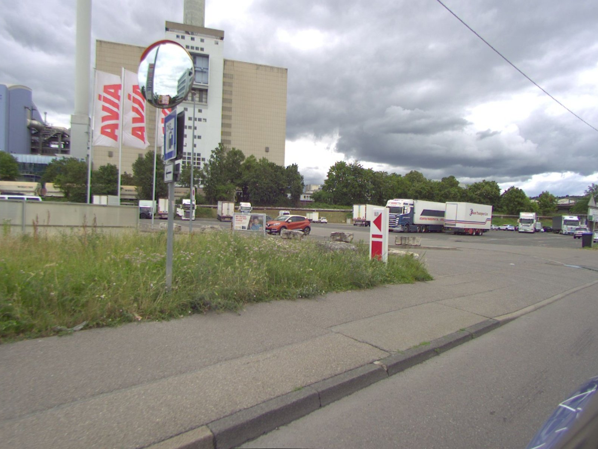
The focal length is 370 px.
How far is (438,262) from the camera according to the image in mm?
12782

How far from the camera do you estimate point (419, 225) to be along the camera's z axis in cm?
4727

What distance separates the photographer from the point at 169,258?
5.84 meters

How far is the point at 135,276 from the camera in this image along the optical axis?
489 cm

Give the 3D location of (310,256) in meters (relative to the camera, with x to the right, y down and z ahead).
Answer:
(0.22, 0.61, 7.44)

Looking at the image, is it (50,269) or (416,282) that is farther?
(416,282)

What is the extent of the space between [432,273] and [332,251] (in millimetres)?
3116

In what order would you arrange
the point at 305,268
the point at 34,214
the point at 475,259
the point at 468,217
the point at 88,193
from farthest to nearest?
the point at 468,217 > the point at 88,193 > the point at 475,259 > the point at 34,214 > the point at 305,268

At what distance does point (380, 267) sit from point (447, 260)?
7.34m

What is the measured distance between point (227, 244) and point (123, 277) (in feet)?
9.08

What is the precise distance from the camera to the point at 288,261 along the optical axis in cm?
650

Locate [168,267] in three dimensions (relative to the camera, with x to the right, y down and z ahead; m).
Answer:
(-2.02, 0.63, 5.60)

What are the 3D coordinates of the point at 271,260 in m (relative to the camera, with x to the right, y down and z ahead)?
(-0.50, 0.62, 6.72)

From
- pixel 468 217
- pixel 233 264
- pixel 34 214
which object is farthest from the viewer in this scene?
pixel 468 217

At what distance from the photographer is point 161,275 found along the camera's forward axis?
5200 mm

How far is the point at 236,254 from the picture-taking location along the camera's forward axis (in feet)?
23.6

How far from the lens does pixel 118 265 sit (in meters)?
4.72

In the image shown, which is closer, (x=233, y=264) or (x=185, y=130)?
(x=185, y=130)

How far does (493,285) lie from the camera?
8879 mm

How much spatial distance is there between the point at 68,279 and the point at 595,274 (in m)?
14.3

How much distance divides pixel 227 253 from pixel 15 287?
11.7 ft

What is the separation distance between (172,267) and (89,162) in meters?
22.9

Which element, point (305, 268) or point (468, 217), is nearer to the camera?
point (305, 268)
